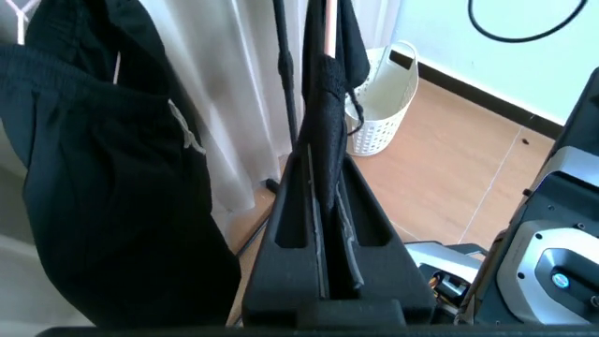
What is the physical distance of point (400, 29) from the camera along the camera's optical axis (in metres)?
1.56

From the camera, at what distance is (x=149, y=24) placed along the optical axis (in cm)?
43.7

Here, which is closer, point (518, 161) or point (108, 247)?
point (108, 247)

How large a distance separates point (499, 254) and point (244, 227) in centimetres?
106.7

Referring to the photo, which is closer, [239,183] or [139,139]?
[139,139]

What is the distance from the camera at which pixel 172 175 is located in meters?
0.38

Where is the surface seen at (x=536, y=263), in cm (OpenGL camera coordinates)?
(30.1, -11.9, -37.6)

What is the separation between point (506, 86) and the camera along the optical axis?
1463 millimetres

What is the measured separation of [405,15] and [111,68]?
1.48 m

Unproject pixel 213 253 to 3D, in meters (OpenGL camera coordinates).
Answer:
(-0.139, -0.143, -0.513)

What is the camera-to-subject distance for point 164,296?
40.1 cm

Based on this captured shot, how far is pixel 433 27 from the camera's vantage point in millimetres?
1456

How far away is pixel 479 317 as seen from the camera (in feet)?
1.19

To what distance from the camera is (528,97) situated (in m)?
1.44

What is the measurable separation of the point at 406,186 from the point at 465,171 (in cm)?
29.7

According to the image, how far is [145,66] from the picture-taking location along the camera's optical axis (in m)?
0.41

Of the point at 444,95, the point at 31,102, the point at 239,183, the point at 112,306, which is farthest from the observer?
the point at 444,95

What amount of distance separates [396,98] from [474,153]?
1.533ft

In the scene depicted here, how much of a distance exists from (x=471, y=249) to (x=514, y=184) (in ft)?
1.90

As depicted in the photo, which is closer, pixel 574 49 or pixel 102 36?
pixel 102 36

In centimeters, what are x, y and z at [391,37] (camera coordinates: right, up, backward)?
(51.1, 70.1, -162.5)

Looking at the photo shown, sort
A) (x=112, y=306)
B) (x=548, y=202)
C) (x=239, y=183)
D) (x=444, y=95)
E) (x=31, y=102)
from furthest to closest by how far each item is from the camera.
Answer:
(x=444, y=95) > (x=239, y=183) > (x=548, y=202) > (x=112, y=306) > (x=31, y=102)

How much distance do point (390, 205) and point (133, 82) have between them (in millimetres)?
1177
